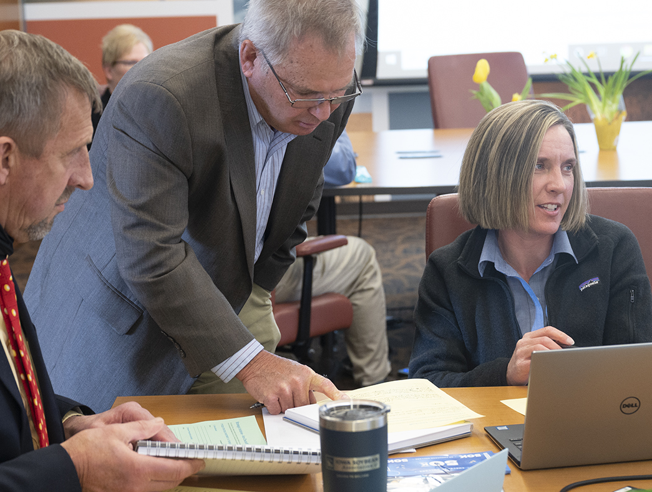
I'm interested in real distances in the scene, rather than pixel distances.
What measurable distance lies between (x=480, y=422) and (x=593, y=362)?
0.30 meters

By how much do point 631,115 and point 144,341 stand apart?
16.4 feet

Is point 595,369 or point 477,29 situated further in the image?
point 477,29

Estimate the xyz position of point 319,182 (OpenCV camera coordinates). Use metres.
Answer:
(-0.02, -0.14, 1.92)

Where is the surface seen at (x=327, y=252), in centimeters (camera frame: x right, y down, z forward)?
(1, 2, 299)

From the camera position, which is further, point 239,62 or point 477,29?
point 477,29

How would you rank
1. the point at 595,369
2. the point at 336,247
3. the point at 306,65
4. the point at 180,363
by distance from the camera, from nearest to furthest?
1. the point at 595,369
2. the point at 306,65
3. the point at 180,363
4. the point at 336,247

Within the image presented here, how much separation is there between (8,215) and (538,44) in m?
5.16

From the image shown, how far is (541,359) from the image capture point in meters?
1.10

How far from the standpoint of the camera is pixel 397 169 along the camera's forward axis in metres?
3.38

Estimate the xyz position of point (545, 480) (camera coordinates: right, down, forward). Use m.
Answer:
(0.29, 0.31, 1.16)

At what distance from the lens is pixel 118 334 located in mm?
1706

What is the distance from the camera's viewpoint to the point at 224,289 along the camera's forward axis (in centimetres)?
177

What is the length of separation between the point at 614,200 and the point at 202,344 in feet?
3.34

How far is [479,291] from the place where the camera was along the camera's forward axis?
178 centimetres

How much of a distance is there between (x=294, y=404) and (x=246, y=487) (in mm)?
253

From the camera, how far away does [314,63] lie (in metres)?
1.46

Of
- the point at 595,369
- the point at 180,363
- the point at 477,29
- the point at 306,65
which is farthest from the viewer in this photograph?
the point at 477,29

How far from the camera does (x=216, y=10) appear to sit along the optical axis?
5.71 meters

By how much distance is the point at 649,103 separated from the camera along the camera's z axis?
5.97 metres

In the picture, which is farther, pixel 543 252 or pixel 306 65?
pixel 543 252

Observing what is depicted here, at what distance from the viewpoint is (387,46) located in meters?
5.82

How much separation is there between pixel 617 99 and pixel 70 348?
2613 mm
